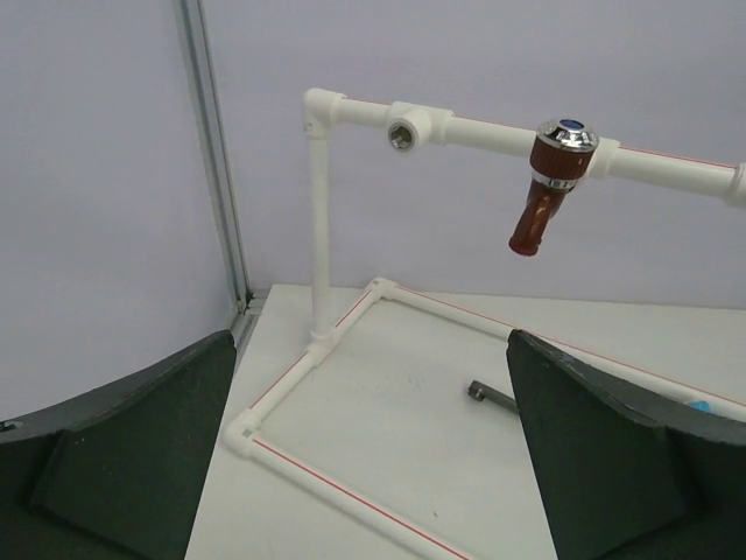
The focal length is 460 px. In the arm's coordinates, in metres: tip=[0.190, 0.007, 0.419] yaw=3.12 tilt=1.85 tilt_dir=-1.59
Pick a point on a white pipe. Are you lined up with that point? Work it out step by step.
White pipe: pixel (379, 518)
Going straight down, the gripper lands: below the image
Offset right in the image ≈ 0.003 m
Offset up in the image ≈ 0.157 m
Image right, in the arm's axes = (cos(yaw), sin(yaw)) = (cos(3.12), sin(3.12)) = (-1.000, 0.022)
Image up, in the arm's axes = (-sin(yaw), cos(yaw)) = (-0.022, -1.000)
Move = offset right · image right + offset up · image up = 0.003 · (-1.000, 0.022) + 0.157 · (-0.022, -1.000) = (-0.006, -0.157) m
Target = tip + move = (0.190, 0.007) + (-0.006, -0.157) = (0.184, -0.150) m
Length of the move = √((-0.006)² + (-0.157)²) = 0.157 m
Lined up (within 0.02 m)? 0.157 ≥ 0.02, so no
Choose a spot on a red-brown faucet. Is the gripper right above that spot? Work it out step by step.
Red-brown faucet: pixel (565, 145)
Going straight down, the gripper lands: below the image
Offset right in the image ≈ 0.119 m
Offset up in the image ≈ 0.170 m
Image right, in the arm's axes = (cos(yaw), sin(yaw)) = (cos(3.12), sin(3.12)) = (-1.000, 0.022)
Image up, in the arm's axes = (-sin(yaw), cos(yaw)) = (-0.022, -1.000)
Move = offset right · image right + offset up · image up = 0.119 · (-1.000, 0.022) + 0.170 · (-0.022, -1.000) = (-0.123, -0.167) m
Target = tip + move = (0.190, 0.007) + (-0.123, -0.167) = (0.067, -0.160) m
Length of the move = √((-0.123)² + (-0.167)²) = 0.207 m
Lined up (within 0.02 m)? 0.207 ≥ 0.02, so no
